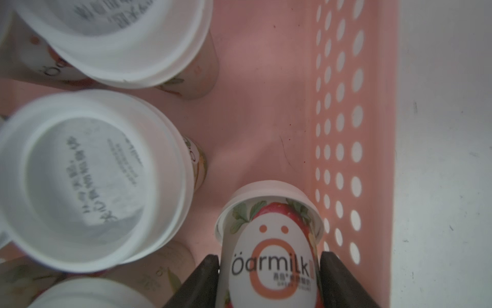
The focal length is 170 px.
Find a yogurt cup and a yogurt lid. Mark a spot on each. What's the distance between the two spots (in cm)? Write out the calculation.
Yogurt cup: at (269, 227), depth ~ 8.0 cm
Yogurt lid: at (81, 292), depth ~ 7.6 cm
Offset in the image plane ~ 8.7 cm
Depth offset = 8.0 - 7.6 = 0.4 cm
Straight-line distance = sqrt(offset in the image plane**2 + depth offset**2) = sqrt(8.7**2 + 0.4**2) = 8.7 cm
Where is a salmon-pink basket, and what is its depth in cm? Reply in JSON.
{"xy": [293, 120], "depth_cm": 14.7}
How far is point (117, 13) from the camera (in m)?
0.062
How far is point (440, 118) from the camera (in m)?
0.152
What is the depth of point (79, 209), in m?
0.071
